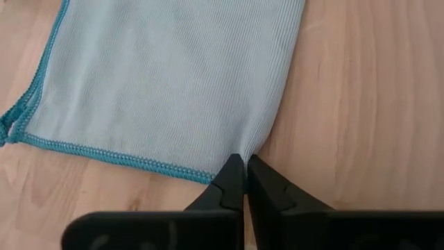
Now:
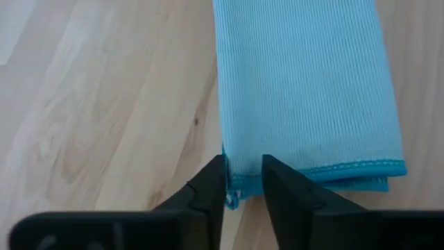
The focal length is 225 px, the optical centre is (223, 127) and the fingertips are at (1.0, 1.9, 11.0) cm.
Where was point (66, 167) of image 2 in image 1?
[36, 190]
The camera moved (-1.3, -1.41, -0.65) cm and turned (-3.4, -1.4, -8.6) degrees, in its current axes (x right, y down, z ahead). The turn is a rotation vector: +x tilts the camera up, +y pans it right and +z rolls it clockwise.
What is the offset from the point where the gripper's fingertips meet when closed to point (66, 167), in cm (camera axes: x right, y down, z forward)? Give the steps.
In image 1: (36, 190)
Lens distortion: small
Without the rotation = (36, 190) rotated by (3.4, 1.4, 8.6) degrees = (41, 148)
Disparity in x = 41 - 66 = -25 px
Pixels from centre = 41 - 223 = -182 px
Depth = (focal length × move right - pixels from centre × move ahead) / disparity = (225 × (-1.3) - (-182) × (-0.65)) / (-25) = (-292.5 - 118.3) / (-25) = -410.8 / (-25) = 16.4 cm
Right of the camera ≈ -11.6 cm
Down from the camera ≈ 2.9 cm
From the fingertips = (right, down, depth) - fingertips = (-11.6, 2.9, 16.4) - (1.0, 1.9, 11.0) = (-12.6, 1.0, 5.4) cm
Between the fingers? no
